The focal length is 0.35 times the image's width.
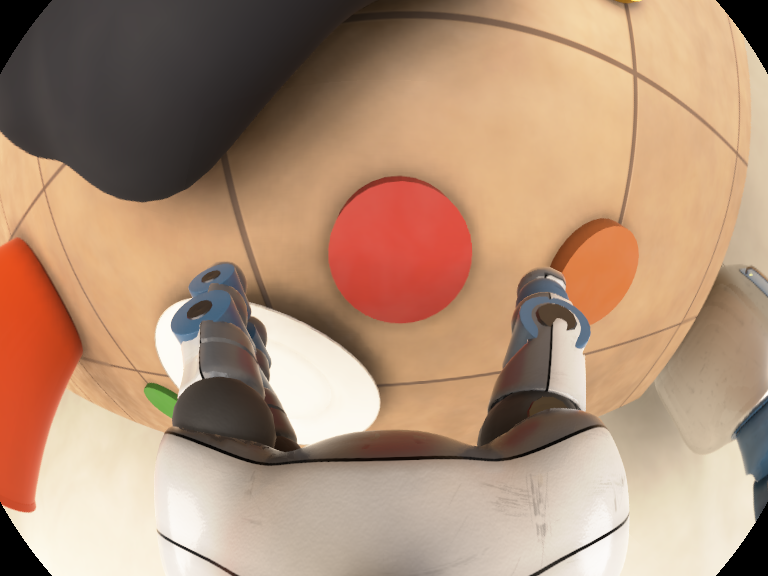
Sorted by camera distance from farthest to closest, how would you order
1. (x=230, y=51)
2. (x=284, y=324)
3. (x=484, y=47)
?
(x=284, y=324)
(x=484, y=47)
(x=230, y=51)

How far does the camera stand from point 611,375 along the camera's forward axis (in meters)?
0.254

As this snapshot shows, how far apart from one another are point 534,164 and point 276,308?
187 mm

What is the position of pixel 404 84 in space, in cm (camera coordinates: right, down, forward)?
(1.0, -9.7, 10.0)

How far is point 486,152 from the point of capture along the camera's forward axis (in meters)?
0.119

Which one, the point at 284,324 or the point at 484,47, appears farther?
the point at 284,324

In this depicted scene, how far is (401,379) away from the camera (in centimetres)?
22.0

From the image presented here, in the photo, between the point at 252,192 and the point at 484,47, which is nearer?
the point at 484,47

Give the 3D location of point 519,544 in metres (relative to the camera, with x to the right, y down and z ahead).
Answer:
(0.017, 0.031, 0.018)

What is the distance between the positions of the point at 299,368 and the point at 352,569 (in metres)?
0.200

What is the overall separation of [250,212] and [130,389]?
0.421 m

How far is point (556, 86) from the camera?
0.093 metres

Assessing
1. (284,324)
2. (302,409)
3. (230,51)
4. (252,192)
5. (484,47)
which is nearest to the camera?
(230,51)

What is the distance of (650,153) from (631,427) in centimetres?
79.8

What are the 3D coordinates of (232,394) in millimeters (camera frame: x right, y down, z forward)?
(-31, 22, 45)

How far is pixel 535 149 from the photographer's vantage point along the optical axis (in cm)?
11.6

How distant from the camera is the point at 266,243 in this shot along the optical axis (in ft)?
0.480

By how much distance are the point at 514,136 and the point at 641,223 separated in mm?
141

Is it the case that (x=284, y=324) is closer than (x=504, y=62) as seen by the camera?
No

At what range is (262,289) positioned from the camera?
165 mm

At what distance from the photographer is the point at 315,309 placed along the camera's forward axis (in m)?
0.175

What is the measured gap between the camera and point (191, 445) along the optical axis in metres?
0.031

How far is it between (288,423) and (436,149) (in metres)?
0.136
